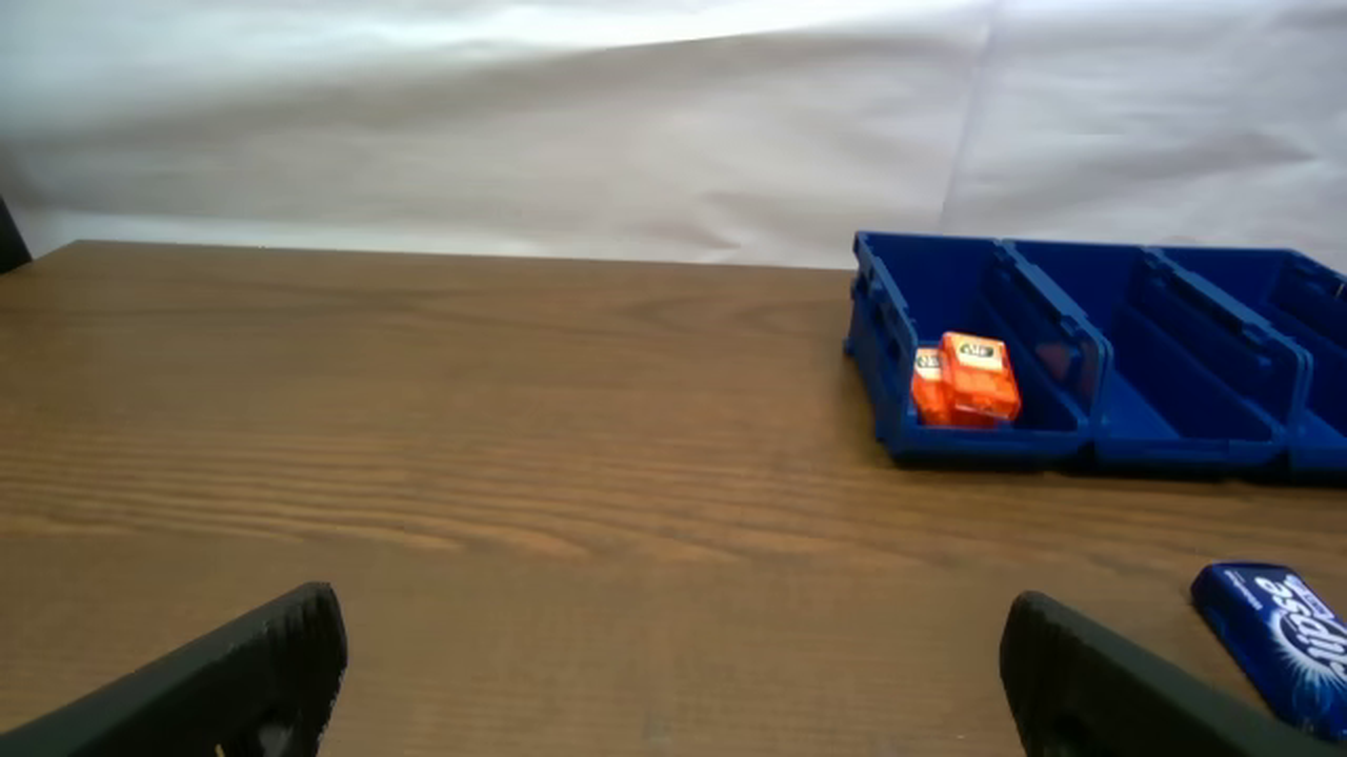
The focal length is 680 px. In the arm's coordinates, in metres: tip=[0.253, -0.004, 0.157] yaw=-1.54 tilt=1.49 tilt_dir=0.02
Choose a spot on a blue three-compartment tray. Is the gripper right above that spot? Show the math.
Blue three-compartment tray: at (1175, 343)
Going straight down, the gripper lands: below the picture
Offset right in the picture ≈ 0.297 m
Offset up in the picture ≈ 0.313 m
Picture right, in the arm's axes = (cos(yaw), sin(yaw)) = (cos(-1.54), sin(-1.54)) = (0.031, -1.000)
Picture up, in the arm's axes = (-sin(yaw), cos(yaw)) = (1.000, 0.031)
Move = offset right × picture right + offset up × picture up = 0.297 × (0.031, -1.000) + 0.313 × (1.000, 0.031) = (0.322, -0.287) m
Goal = tip + move = (0.253, -0.004) + (0.322, -0.287) = (0.575, -0.291) m
Length of the move = √(0.322² + (-0.287)²) = 0.431 m
Lined up (within 0.02 m)? 0.431 ≥ 0.02, so no
